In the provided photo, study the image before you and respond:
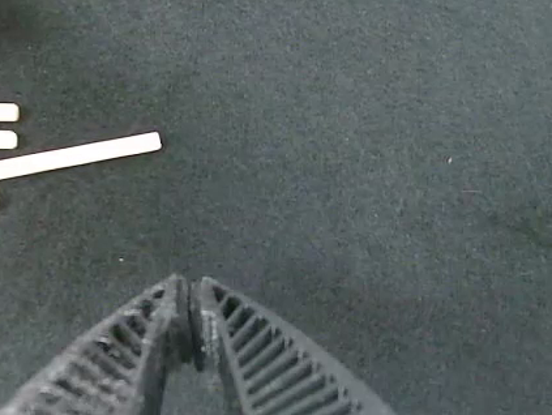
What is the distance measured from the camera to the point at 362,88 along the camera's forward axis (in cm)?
21.1

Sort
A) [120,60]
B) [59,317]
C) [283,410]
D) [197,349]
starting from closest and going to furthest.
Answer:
[283,410]
[197,349]
[59,317]
[120,60]

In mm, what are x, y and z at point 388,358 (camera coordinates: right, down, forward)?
(33, 44, 177)

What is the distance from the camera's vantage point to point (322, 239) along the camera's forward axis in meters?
0.187

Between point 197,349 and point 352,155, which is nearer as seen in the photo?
point 197,349

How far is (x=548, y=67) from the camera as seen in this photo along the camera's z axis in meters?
0.228

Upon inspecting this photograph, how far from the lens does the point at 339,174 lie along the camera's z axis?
197 mm

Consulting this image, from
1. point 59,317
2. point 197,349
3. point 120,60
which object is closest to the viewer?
point 197,349

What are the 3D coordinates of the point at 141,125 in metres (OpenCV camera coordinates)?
(-0.044, -0.027, 0.191)

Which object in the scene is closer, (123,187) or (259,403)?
(259,403)

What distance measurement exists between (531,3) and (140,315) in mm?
201

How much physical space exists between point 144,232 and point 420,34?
12.6 cm

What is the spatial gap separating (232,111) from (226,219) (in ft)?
0.128

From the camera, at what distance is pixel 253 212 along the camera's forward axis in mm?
187

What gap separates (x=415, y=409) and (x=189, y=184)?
3.72 inches

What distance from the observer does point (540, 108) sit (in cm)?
22.1

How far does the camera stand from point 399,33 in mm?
223

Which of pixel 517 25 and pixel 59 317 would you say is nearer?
pixel 59 317

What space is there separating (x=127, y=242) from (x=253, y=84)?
0.071m

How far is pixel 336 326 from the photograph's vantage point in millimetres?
177

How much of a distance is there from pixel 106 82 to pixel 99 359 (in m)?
0.116

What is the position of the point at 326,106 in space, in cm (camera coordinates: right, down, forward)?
(1.7, -3.5, 20.6)

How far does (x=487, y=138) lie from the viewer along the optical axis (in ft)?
0.695
